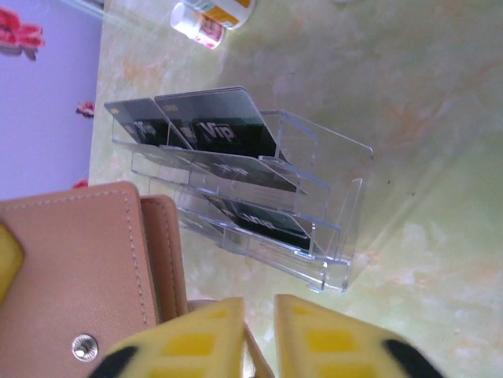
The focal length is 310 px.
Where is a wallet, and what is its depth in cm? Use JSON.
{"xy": [98, 279], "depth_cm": 10.0}
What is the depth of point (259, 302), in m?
0.267
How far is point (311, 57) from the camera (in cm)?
25.0
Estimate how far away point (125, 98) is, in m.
0.503
